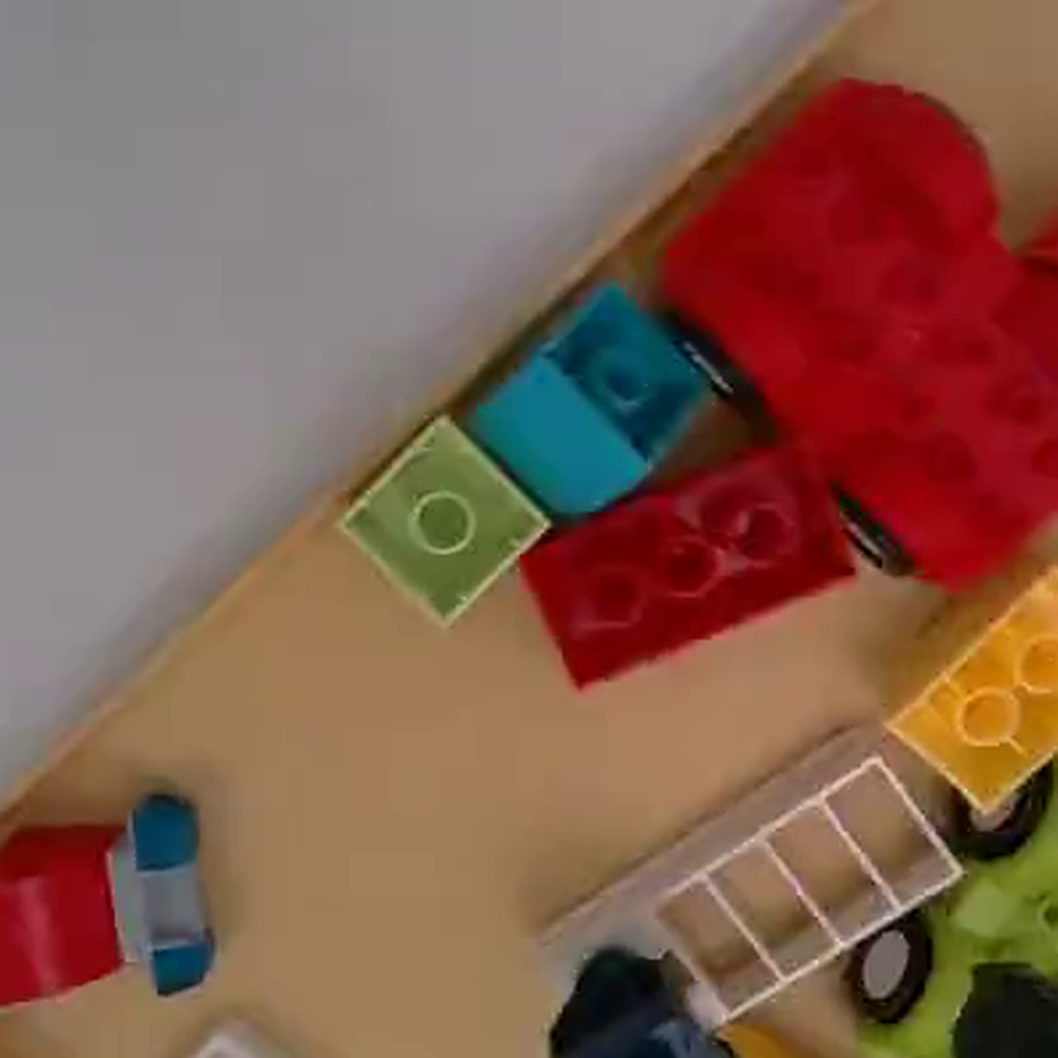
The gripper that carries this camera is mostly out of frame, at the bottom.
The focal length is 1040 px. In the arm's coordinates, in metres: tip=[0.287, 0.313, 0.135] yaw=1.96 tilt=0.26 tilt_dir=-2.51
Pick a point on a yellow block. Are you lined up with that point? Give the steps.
Yellow block: at (1022, 683)
Going straight down, the gripper lands at: (503, 658)
Offset right in the image ≈ 0.112 m
Offset up in the image ≈ -0.001 m
Image right, in the arm's axes = (cos(yaw), sin(yaw)) = (cos(1.96), sin(1.96)) = (-0.379, 0.925)
Image up, in the arm's axes = (-sin(yaw), cos(yaw)) = (-0.925, -0.379)
Move = offset right · image right + offset up · image up = 0.112 · (-0.379, 0.925) + (-0.001) · (-0.925, -0.379) = (-0.042, 0.104) m
New position = tip + move = (0.287, 0.313) + (-0.042, 0.104) = (0.245, 0.417) m
Distance to move = √((-0.042)² + 0.104²) = 0.112 m
Lined up (within 0.02 m)? 0.112 ≥ 0.02, so no
